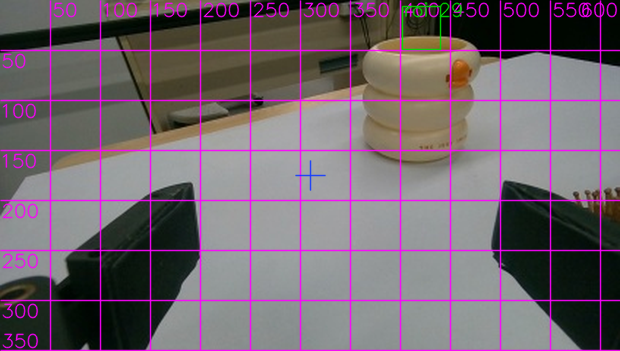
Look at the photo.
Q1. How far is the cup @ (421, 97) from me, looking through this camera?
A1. about 266 mm

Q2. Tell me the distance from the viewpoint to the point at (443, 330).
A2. about 163 mm

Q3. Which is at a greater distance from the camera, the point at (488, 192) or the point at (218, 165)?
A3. the point at (218, 165)

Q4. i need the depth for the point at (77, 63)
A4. about 1129 mm

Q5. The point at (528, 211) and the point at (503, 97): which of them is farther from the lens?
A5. the point at (503, 97)

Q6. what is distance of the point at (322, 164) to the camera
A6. about 317 mm

